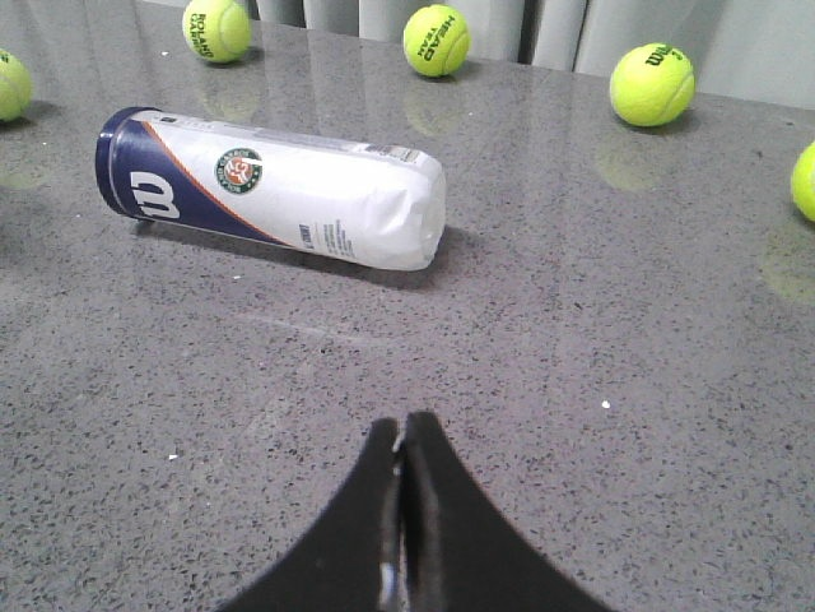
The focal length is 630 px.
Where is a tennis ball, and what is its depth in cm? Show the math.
Location: (652, 88)
Edges: (652, 43), (652, 125)
Apparent span = 125 - 43 = 82 px
True span ≈ 6.5 cm
Distance = focal length × true span / apparent span = 630 × 6.5 / 82 = 49.9 cm
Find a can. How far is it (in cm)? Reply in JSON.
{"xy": [361, 203], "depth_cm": 35.1}
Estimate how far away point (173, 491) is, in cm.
27.8
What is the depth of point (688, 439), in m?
0.298
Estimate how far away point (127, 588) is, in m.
0.246
